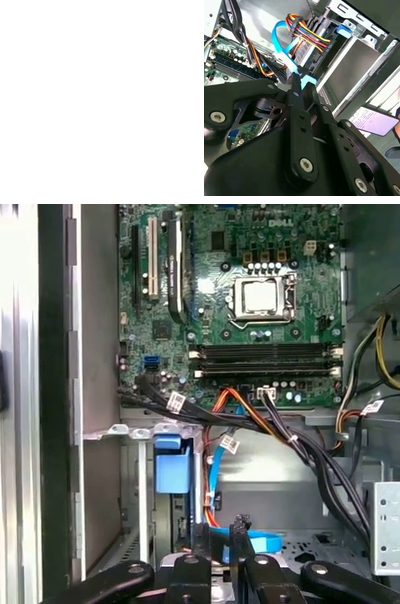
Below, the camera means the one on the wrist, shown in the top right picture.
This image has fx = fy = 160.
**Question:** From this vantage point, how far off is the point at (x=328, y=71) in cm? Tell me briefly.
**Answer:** That's 22.9 cm.

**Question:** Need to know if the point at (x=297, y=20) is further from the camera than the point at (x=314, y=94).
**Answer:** yep

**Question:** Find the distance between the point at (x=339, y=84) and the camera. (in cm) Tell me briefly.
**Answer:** The camera is 31.1 cm from the point at (x=339, y=84).

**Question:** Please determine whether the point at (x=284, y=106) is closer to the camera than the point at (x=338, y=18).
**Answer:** yep

